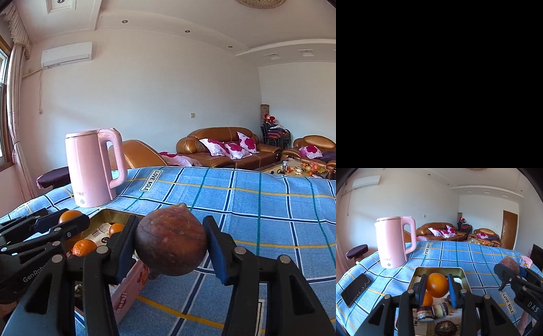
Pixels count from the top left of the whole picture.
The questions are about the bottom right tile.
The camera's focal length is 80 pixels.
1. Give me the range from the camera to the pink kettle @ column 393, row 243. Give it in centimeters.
Somewhere near 27.8 cm.
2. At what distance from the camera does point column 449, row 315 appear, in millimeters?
144 mm from the camera.
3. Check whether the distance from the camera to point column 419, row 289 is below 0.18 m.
Yes.
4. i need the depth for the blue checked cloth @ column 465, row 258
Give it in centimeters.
It's about 37.3 cm away.
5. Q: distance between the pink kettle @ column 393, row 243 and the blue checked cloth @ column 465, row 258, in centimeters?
Just about 33.5 cm.
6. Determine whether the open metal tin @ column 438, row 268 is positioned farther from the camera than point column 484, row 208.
No.
